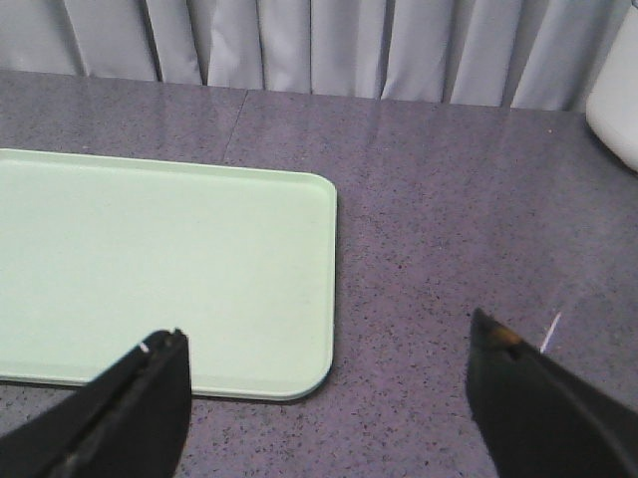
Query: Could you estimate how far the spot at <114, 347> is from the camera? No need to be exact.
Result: 34 centimeters.
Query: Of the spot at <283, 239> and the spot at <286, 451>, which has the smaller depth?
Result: The spot at <286, 451>.
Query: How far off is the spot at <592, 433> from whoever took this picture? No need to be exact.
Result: 7 centimeters.
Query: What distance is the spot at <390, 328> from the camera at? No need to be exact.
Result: 37 centimeters.
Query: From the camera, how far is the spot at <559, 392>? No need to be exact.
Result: 8 centimeters.
